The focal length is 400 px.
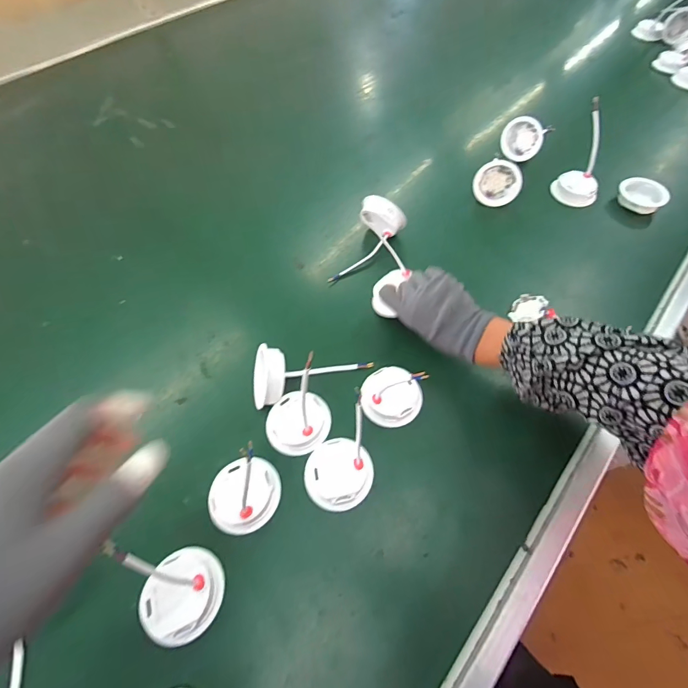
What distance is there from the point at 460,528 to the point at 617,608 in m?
1.006

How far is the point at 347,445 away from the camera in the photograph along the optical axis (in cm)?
44.7

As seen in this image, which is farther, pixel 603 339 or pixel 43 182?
pixel 43 182

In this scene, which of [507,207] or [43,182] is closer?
[507,207]

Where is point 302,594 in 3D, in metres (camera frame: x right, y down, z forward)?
(-0.039, 0.237, 0.406)

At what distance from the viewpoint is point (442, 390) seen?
1.605 feet

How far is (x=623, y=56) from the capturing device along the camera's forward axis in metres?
0.988

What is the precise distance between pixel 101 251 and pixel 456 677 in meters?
0.723

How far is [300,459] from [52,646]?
26.8 cm

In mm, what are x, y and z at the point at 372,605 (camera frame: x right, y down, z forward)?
(28, 247, 400)

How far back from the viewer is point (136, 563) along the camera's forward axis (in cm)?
32.4

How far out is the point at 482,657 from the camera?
0.378m

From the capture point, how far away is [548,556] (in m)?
0.413

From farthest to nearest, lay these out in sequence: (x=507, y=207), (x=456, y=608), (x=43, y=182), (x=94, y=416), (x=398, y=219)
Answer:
(x=43, y=182) > (x=507, y=207) > (x=398, y=219) > (x=456, y=608) > (x=94, y=416)

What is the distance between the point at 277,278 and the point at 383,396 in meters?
0.319

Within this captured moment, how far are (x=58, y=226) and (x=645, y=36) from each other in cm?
143.1

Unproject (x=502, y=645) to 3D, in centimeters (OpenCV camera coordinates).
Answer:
(14.7, 27.4, 38.3)

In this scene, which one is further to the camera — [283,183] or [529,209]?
[283,183]

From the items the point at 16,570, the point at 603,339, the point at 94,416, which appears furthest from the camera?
the point at 603,339

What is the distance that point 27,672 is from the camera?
1.277 feet

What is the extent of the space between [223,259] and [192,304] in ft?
0.326

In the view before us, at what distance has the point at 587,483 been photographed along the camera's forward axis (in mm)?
440

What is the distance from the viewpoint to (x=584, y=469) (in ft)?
1.465
